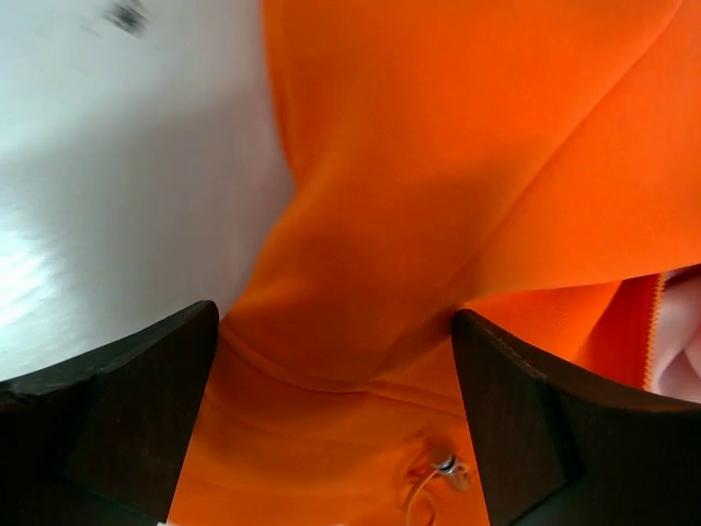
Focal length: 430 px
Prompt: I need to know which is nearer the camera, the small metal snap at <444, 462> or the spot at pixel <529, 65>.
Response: The spot at pixel <529, 65> sits closer.

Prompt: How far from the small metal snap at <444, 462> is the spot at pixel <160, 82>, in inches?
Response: It comes to 6.5 inches.

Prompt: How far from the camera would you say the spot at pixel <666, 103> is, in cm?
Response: It's about 14.4 centimeters away.

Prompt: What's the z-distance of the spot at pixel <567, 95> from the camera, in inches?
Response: I'd estimate 5.4 inches.

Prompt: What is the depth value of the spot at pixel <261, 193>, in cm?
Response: The camera is 16.1 centimeters from the spot at pixel <261, 193>.

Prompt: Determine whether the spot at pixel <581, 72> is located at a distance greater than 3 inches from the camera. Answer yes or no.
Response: yes

